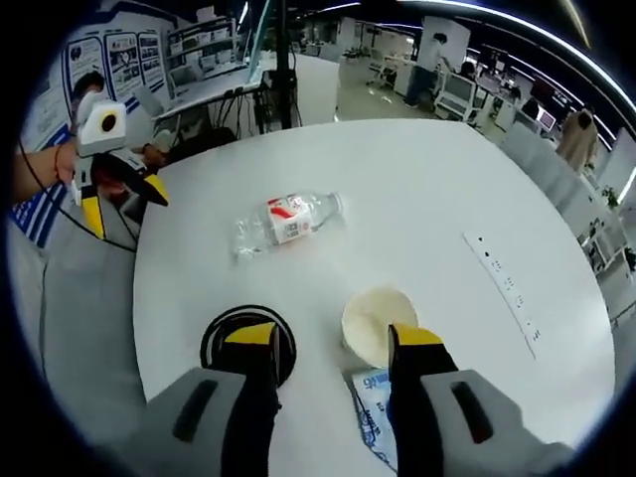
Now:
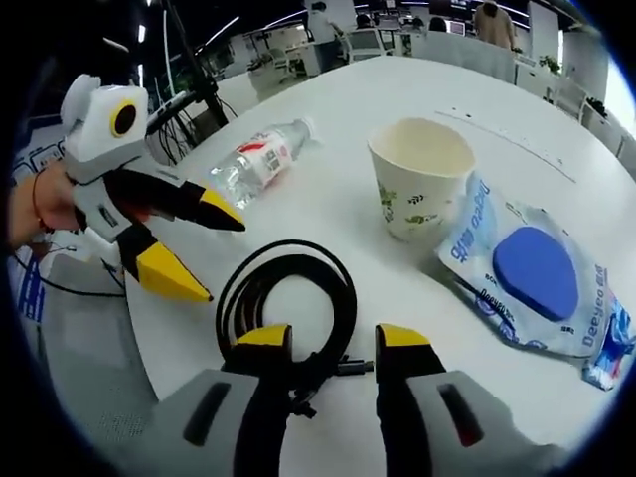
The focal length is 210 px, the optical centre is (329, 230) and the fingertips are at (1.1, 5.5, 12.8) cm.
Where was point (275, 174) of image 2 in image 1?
[292, 239]
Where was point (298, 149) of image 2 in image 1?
[324, 220]
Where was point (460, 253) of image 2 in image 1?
[370, 383]
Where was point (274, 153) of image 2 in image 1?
[297, 226]
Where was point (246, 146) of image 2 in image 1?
[277, 208]
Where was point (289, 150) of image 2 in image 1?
[312, 224]
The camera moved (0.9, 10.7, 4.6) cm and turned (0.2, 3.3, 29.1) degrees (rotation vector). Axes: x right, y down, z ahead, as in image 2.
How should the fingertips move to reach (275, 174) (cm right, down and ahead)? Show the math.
In image 1: (292, 239)
Lens distortion: small
With the camera's turn undone = (292, 239) rotated by (-0.2, -3.3, -29.1) degrees = (289, 260)
Parallax in y = 260 - 174 = 86 px
Pixels from centre = 260 - 230 = 30 px
Depth = (focal length * move down - pixels from centre * move ahead) / parallax = (210 * 10.7 - 30 * 4.6) / 86 = (2247 - 138) / 86 = 2109 / 86 = 24.5 cm
Right of the camera: about -6.6 cm
Down from the camera: about -6.9 cm
Offset = (right, down, depth) - fingertips = (-6.6, -6.9, 24.5) - (1.1, 5.5, 12.8) = (-7.7, -12.4, 11.7) cm
Between the fingers? no
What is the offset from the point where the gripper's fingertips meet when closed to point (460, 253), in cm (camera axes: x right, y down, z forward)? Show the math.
In image 1: (370, 383)
Lens distortion: too large to triangulate
Estimated depth: about 13.4 cm
Right of the camera: about 9.8 cm
Down from the camera: about 1.8 cm
Offset = (right, down, depth) - fingertips = (9.8, 1.8, 13.4) - (1.1, 5.5, 12.8) = (8.7, -3.7, 0.6) cm
Between the fingers? no
